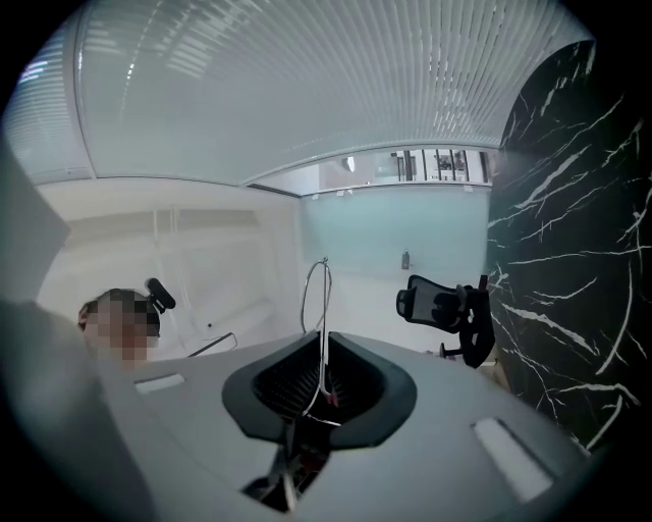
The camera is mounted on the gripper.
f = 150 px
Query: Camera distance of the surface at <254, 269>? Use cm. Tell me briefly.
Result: In camera coordinates, the surface at <254, 269> has a depth of 263.8 centimetres.
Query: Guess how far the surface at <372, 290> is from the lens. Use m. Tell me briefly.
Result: From where the picture was taken, the surface at <372, 290> is about 1.804 metres away.
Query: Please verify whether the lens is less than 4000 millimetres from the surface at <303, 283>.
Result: Yep.
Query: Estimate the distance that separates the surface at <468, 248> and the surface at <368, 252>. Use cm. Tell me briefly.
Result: The distance from the surface at <468, 248> to the surface at <368, 252> is 110.3 centimetres.
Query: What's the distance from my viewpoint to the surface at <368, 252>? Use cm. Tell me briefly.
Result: The surface at <368, 252> lies at roughly 174.6 centimetres from the camera.
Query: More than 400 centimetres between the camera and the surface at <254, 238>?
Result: Nope.
